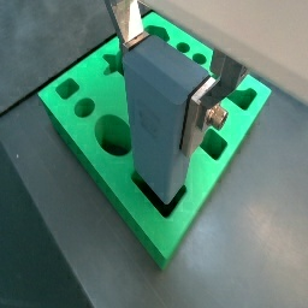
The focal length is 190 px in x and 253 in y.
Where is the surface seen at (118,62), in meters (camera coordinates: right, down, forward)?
(-0.051, -0.111, 0.301)

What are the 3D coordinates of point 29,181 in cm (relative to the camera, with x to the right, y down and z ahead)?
(-16.2, 2.6, 25.0)

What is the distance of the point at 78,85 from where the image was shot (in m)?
0.26

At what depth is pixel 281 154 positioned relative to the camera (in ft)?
0.90

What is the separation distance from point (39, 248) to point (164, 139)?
0.516ft

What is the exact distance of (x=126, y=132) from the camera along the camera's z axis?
0.24 meters

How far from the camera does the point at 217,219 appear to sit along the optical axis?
23.2cm

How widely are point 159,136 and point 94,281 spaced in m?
0.15

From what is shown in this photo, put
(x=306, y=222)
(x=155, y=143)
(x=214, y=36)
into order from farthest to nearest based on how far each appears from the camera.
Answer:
(x=306, y=222)
(x=155, y=143)
(x=214, y=36)

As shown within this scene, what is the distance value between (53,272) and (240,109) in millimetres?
255

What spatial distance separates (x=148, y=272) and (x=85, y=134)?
5.44 inches

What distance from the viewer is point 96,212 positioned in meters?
0.23

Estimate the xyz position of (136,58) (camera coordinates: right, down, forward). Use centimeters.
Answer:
(-0.9, -4.7, 12.0)

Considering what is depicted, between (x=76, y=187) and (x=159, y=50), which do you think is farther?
(x=76, y=187)

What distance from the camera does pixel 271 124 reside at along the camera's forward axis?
29.8 cm

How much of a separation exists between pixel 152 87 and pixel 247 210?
194 mm

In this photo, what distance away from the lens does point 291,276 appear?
0.21 meters

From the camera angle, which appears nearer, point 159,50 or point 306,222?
point 159,50

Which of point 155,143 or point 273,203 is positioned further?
point 273,203

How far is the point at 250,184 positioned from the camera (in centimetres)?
25.2

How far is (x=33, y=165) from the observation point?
26.0 cm

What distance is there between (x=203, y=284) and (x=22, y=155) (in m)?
0.27

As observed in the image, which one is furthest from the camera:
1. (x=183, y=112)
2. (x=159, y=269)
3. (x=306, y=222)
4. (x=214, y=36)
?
(x=306, y=222)
